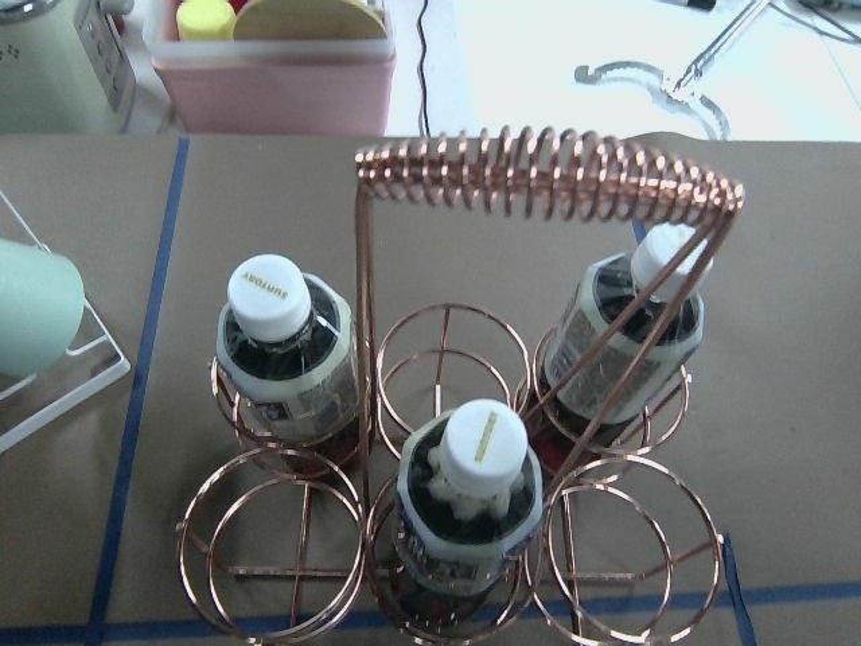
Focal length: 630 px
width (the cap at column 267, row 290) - 2.9 cm
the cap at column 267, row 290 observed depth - 24.4 cm
